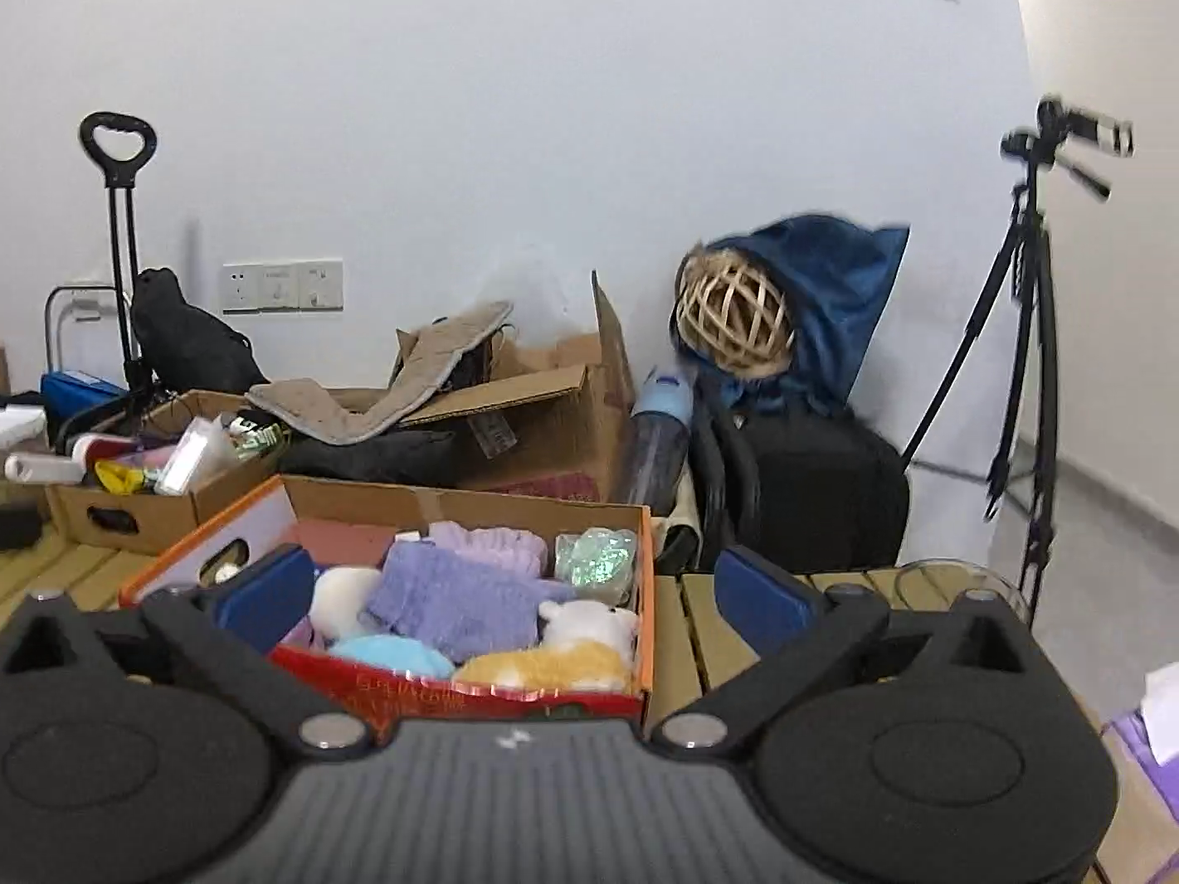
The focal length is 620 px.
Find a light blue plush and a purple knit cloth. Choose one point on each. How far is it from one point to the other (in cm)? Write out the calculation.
Light blue plush: at (383, 649), depth ≈ 33.3 cm
Purple knit cloth: at (466, 609), depth ≈ 39.2 cm
Difference across the image ≈ 4.5 cm
Depth difference = 39.2 - 33.3 = 5.9 cm
Total distance = sqrt(difference across the image^2 + depth difference^2) = sqrt(4.5^2 + 5.9^2) = 7.4 cm
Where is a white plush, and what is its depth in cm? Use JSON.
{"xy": [582, 619], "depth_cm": 36.4}
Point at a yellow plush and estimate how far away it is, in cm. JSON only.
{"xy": [587, 664], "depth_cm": 30.5}
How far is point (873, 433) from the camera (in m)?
0.728
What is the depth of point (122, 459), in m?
0.536
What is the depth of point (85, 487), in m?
0.518
